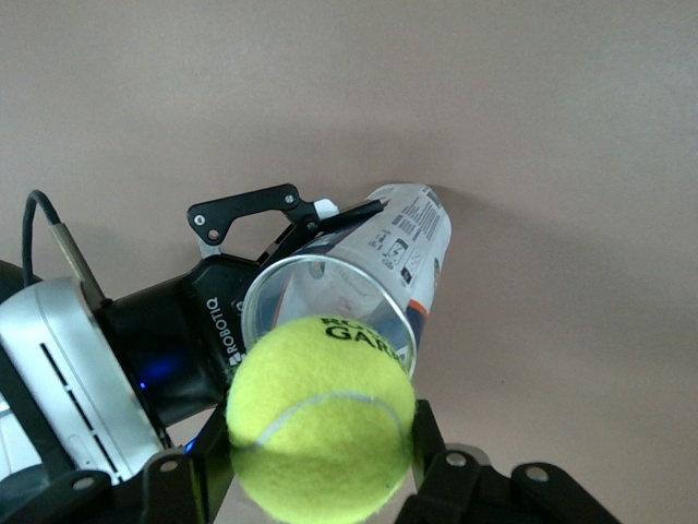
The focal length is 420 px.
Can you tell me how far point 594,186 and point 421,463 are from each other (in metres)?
0.270

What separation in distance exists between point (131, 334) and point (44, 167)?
0.410 metres

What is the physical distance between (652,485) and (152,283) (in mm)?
530

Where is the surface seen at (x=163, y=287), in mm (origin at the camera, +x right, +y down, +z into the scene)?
(-92, 12, 204)

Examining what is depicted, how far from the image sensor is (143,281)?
48.3 cm

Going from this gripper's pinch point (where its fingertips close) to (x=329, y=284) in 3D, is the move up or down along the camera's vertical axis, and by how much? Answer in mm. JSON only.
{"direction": "up", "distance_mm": 50}

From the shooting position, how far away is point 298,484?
0.379 ft

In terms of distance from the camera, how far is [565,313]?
34.2 cm

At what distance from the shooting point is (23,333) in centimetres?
12.2

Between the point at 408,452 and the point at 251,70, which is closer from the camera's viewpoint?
the point at 408,452

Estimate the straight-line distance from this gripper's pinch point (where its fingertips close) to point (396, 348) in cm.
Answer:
3.9

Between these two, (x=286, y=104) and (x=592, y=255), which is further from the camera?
(x=286, y=104)

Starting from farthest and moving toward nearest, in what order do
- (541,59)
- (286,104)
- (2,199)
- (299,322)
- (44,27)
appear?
(2,199)
(44,27)
(286,104)
(541,59)
(299,322)

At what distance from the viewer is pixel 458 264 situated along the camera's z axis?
358 millimetres

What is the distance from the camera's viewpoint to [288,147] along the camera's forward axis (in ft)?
1.228

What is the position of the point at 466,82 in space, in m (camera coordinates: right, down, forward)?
(0.086, -0.136, 0.314)

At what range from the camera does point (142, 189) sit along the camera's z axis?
442 millimetres

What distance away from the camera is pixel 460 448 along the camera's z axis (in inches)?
4.65

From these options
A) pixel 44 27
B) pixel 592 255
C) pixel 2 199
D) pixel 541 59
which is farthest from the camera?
pixel 2 199

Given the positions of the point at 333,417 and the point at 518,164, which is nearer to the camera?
the point at 333,417

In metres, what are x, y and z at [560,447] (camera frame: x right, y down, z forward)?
(0.188, 0.166, 0.378)

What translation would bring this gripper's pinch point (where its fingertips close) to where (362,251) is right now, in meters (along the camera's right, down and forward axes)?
(0.015, -0.065, 0.006)

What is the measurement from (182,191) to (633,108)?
1.283 feet

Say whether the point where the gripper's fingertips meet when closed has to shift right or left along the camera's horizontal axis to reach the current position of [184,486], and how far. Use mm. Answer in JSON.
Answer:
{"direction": "left", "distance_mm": 30}

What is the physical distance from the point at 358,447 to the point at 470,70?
11.32 inches

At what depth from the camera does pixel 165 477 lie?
107mm
